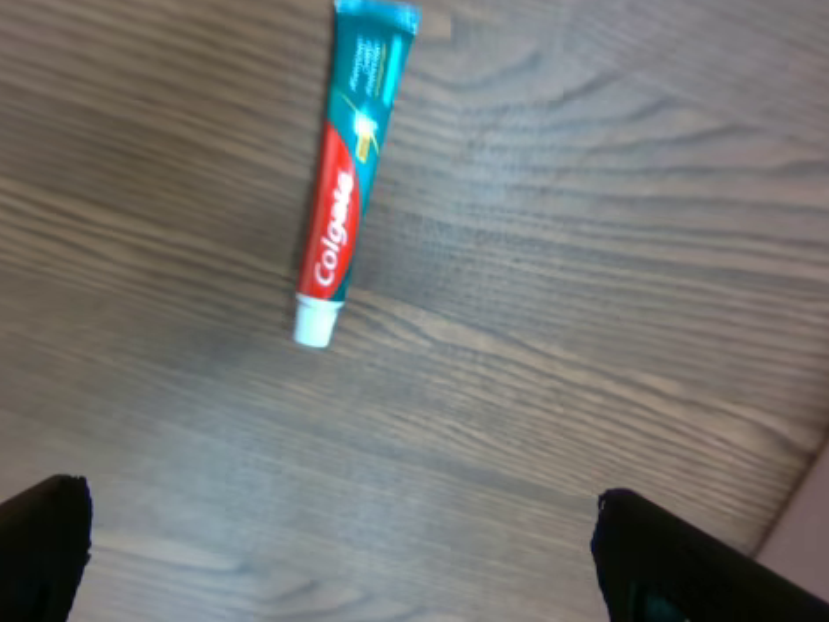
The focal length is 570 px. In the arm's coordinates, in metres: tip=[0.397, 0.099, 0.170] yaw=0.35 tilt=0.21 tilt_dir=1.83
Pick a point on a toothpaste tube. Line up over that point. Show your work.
Toothpaste tube: pixel (375, 22)
Going straight down, the gripper lands at: (329, 295)
Error right in the picture ≈ 0.017 m
Error up in the picture ≈ 0.111 m
Picture right, in the arm's axes = (cos(yaw), sin(yaw)) = (cos(0.35), sin(0.35)) = (0.939, 0.343)
Picture up, in the arm's axes = (-sin(yaw), cos(yaw)) = (-0.343, 0.939)
Move = error right · picture right + error up · picture up = 0.017 · (0.939, 0.343) + 0.111 · (-0.343, 0.939) = (-0.022, 0.110) m
Goal = tip + move = (0.397, 0.099) + (-0.022, 0.110) = (0.375, 0.209) m
Length of the move = √((-0.022)² + 0.110²) = 0.112 m
Lined up to begin with (within 0.02 m)? 0.112 ≥ 0.02, so no
